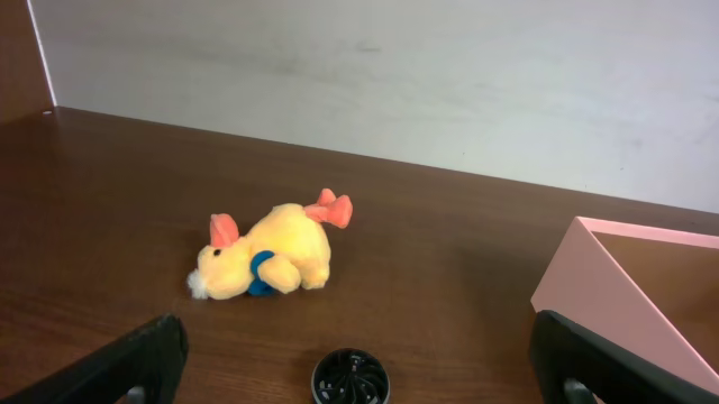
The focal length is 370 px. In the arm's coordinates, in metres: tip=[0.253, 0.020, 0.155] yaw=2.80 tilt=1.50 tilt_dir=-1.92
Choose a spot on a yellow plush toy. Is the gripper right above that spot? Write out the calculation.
Yellow plush toy: pixel (261, 263)
Going straight down, the gripper lands: below the image
Error right in the image ≈ -0.064 m
Error up in the image ≈ 0.169 m
Image right, in the arm's axes = (cos(yaw), sin(yaw)) = (cos(2.80), sin(2.80)) = (-0.942, 0.335)
Image up, in the arm's axes = (-sin(yaw), cos(yaw)) = (-0.335, -0.942)
Move = error right * image right + error up * image up = -0.064 * (-0.942, 0.335) + 0.169 * (-0.335, -0.942) = (0.004, -0.181) m
New position = tip + move = (0.253, 0.020) + (0.004, -0.181) = (0.257, -0.161) m
Distance to move = sqrt(0.004^2 + (-0.181)^2) = 0.181 m
Lined up (within 0.02 m)? 0.181 >= 0.02, so no
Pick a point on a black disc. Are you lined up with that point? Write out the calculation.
Black disc: pixel (351, 380)
Going straight down, the gripper lands: below the image
Error right in the image ≈ 0.015 m
Error up in the image ≈ 0.081 m
Image right, in the arm's axes = (cos(yaw), sin(yaw)) = (cos(2.80), sin(2.80)) = (-0.942, 0.335)
Image up, in the arm's axes = (-sin(yaw), cos(yaw)) = (-0.335, -0.942)
Move = error right * image right + error up * image up = 0.015 * (-0.942, 0.335) + 0.081 * (-0.335, -0.942) = (-0.041, -0.071) m
New position = tip + move = (0.253, 0.020) + (-0.041, -0.071) = (0.212, -0.051) m
Distance to move = sqrt((-0.041)^2 + (-0.071)^2) = 0.082 m
Lined up (within 0.02 m)? 0.082 >= 0.02, so no
